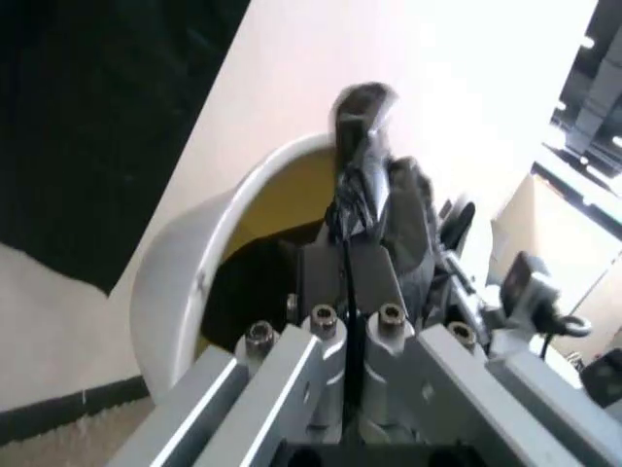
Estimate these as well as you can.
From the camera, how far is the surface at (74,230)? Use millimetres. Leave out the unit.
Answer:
353
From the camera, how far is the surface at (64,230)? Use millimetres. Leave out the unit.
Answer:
349
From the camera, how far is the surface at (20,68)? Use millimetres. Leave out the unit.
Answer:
268
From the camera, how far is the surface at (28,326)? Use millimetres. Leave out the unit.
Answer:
417
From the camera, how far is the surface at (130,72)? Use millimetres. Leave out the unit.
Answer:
304
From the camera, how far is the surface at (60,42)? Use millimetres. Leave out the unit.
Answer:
268
